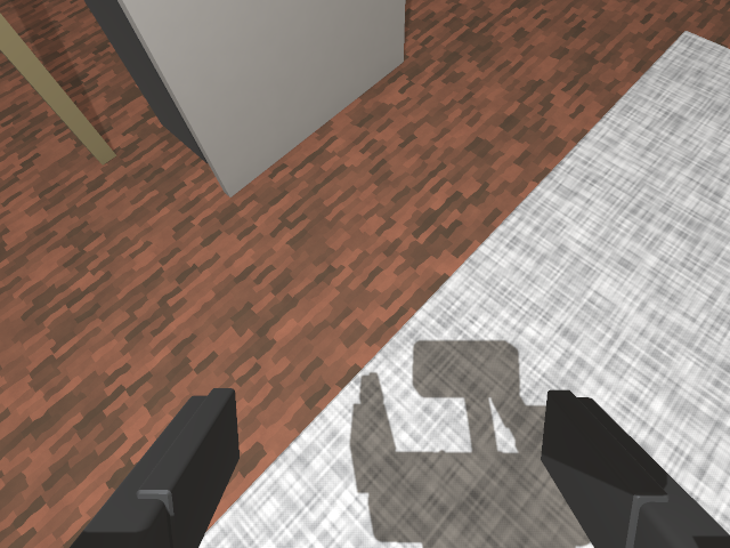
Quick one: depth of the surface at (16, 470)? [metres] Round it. 1.04 m.
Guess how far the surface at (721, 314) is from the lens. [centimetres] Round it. 44 cm.
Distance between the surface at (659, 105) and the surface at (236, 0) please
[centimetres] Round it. 88 cm.
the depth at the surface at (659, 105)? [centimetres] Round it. 57 cm.
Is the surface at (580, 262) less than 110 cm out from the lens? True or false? True.
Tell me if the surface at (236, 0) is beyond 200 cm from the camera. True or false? False.
